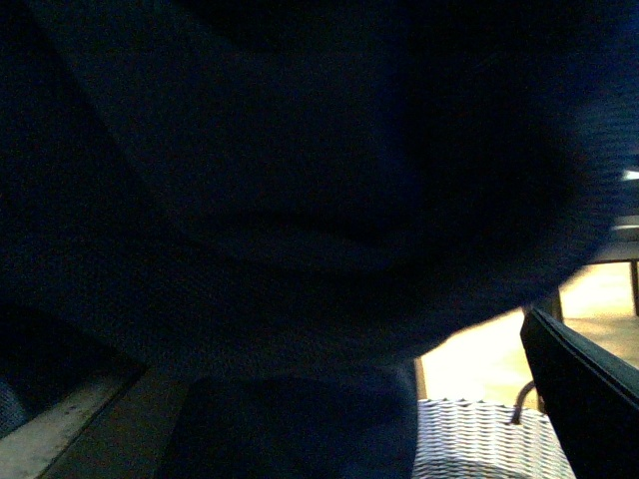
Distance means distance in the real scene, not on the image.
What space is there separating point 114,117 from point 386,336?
0.184 feet

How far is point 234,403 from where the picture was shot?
0.319 feet

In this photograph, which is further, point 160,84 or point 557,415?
point 557,415

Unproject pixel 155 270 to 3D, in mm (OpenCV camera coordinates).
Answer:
(-28, 4, 69)

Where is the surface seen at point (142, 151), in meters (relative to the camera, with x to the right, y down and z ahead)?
(-0.029, -0.015, 0.065)

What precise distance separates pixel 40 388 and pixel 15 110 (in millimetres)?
57

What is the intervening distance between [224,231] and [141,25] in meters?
0.033

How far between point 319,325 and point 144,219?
37mm

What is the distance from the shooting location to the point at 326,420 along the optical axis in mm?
108

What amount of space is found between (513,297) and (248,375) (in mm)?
45

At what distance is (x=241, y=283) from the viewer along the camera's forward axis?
68mm

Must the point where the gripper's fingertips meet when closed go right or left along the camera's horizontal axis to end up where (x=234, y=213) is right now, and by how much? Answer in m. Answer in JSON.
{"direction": "left", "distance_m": 0.024}

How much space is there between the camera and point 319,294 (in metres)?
0.066

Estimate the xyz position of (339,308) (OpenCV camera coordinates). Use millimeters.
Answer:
(3, 10, 65)

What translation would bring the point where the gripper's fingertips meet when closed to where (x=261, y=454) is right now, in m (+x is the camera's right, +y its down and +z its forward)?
(-0.026, 0.037, 0.002)

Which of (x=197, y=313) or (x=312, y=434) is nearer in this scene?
(x=197, y=313)

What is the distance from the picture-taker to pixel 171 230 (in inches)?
2.77

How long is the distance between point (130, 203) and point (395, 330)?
5.1 cm

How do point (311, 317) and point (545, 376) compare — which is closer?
point (311, 317)

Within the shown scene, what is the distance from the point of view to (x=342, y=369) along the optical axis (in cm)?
6.6

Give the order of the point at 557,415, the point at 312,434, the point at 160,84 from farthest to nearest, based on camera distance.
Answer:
the point at 312,434 → the point at 557,415 → the point at 160,84

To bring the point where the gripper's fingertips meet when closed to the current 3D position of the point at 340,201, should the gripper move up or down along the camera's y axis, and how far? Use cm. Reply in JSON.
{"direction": "up", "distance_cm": 2.6}

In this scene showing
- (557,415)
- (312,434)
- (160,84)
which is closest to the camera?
(160,84)

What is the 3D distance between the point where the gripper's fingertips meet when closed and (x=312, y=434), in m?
0.036

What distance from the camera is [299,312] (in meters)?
0.066

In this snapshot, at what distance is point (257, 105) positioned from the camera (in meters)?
0.060

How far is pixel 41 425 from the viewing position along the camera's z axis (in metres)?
0.062
